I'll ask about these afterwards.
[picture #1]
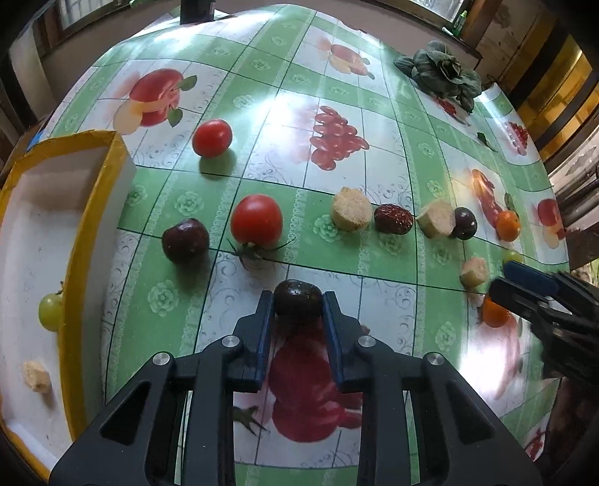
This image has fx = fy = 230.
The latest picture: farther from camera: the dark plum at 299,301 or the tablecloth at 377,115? tablecloth
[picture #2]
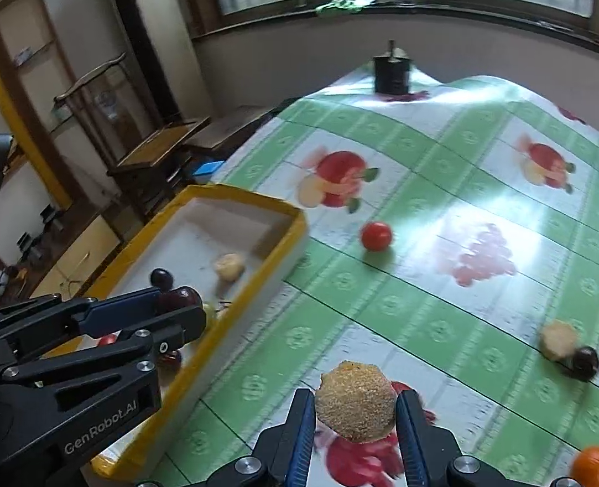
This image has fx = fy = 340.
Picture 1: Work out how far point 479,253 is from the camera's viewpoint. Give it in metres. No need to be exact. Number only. 0.18
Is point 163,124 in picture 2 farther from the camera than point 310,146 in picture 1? Yes
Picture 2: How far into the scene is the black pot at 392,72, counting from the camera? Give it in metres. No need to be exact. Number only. 0.46
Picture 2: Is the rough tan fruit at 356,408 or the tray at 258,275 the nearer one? rough tan fruit
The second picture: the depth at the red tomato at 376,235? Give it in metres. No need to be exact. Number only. 0.32
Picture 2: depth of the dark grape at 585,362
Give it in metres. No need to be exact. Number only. 0.18
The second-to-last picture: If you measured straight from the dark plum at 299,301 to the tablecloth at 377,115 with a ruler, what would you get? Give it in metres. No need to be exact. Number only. 0.23
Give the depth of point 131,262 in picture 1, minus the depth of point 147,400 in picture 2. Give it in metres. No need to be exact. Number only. 0.02
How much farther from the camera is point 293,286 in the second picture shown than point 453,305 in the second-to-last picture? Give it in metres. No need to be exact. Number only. 0.17
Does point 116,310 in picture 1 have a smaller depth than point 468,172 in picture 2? Yes
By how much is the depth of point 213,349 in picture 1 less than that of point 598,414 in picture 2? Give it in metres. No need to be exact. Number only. 0.09
